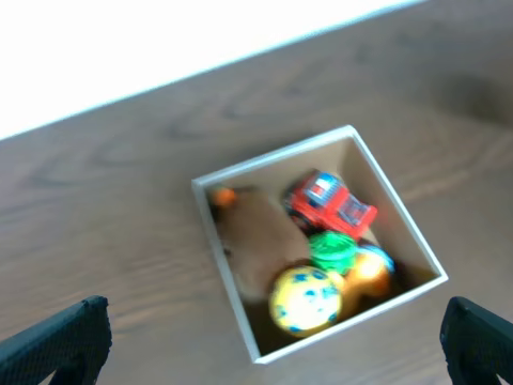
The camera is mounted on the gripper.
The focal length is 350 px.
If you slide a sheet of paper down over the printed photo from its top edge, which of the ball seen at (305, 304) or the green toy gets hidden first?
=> the green toy
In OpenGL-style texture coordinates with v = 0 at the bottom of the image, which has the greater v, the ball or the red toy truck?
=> the red toy truck
